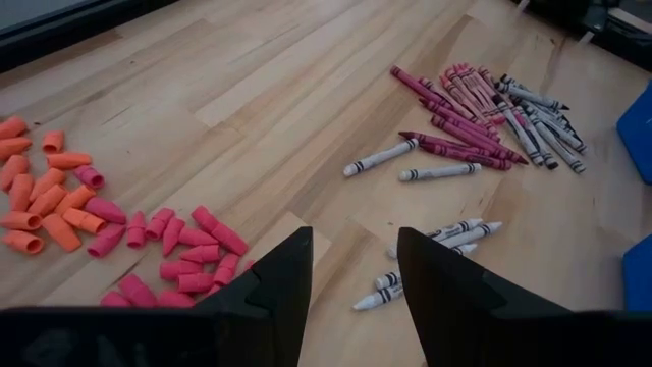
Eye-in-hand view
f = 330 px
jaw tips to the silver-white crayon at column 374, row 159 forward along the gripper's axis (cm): 18
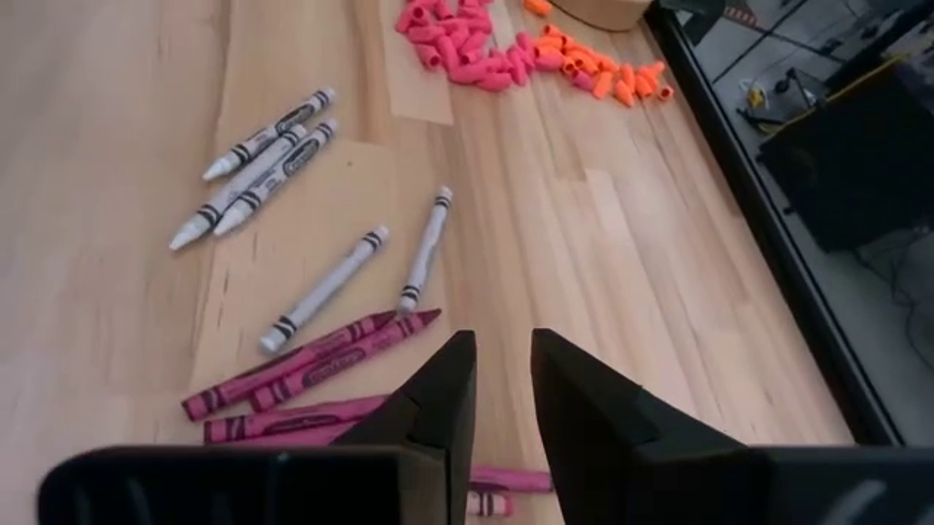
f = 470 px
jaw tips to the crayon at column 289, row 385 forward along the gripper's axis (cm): 6
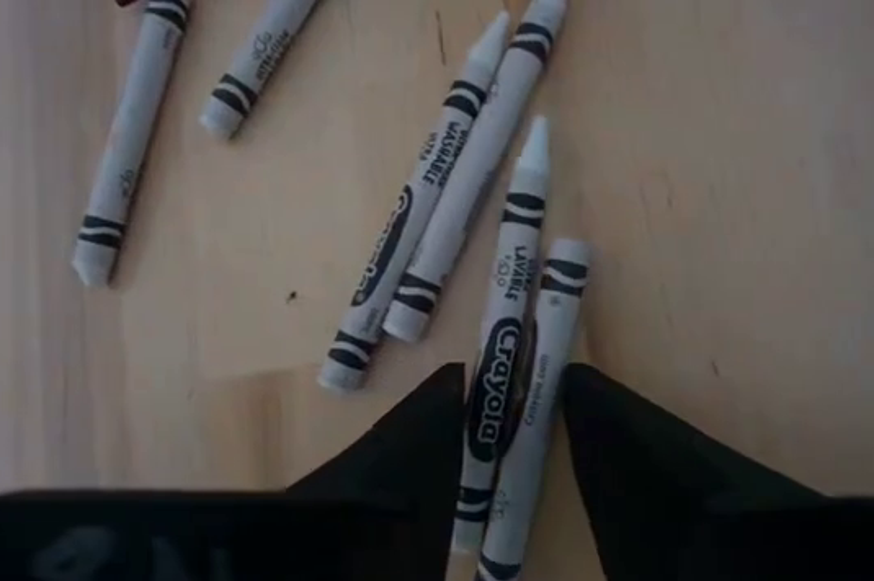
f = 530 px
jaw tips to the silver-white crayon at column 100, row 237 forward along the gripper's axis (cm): 3
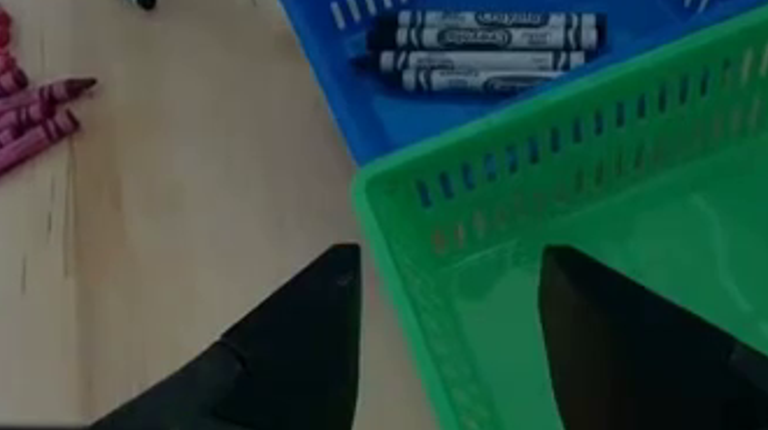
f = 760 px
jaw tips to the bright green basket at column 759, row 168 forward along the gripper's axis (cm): 14
